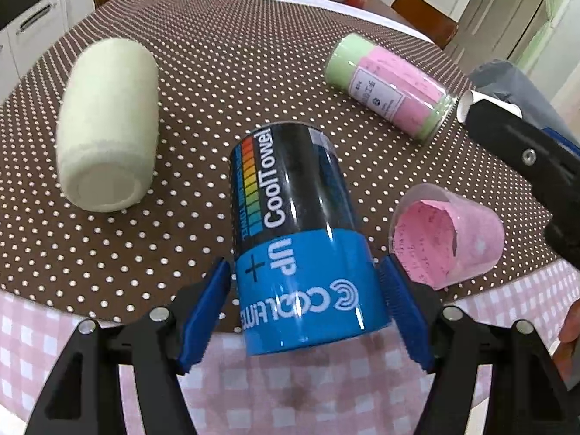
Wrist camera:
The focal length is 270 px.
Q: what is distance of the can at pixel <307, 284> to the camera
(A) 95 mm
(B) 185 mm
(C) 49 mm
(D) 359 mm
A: (A)
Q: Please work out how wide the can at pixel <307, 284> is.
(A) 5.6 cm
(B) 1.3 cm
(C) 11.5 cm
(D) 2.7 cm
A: (A)
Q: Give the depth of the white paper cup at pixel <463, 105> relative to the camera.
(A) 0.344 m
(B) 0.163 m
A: (A)
